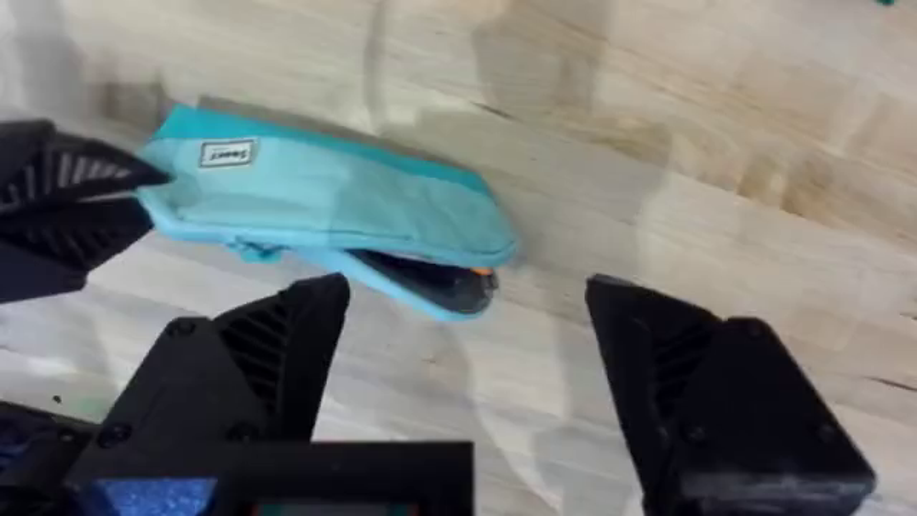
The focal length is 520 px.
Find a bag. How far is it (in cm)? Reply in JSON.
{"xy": [330, 194], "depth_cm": 28.6}
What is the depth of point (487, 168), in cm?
36.2
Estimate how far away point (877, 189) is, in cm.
36.1
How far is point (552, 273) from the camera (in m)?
0.395
